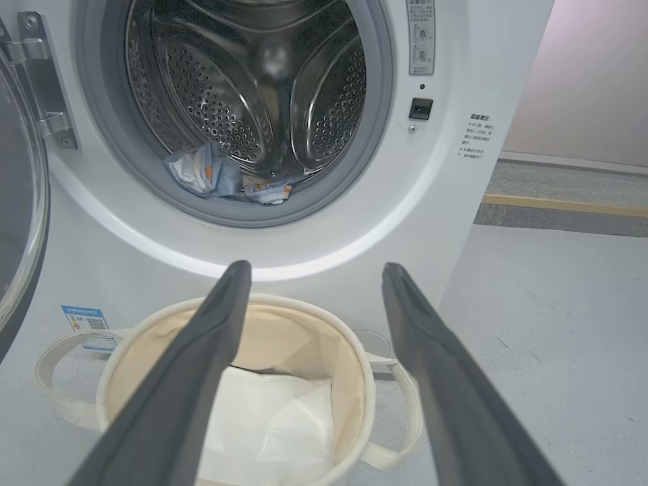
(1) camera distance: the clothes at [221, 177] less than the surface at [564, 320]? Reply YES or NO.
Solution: YES
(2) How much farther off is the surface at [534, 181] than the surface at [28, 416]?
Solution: 684 mm
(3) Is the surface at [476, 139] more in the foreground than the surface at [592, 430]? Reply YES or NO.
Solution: YES
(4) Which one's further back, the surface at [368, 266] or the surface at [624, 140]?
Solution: The surface at [624, 140]
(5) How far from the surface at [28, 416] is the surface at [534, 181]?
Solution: 1516 mm
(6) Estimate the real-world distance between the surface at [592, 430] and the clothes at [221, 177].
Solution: 765 mm
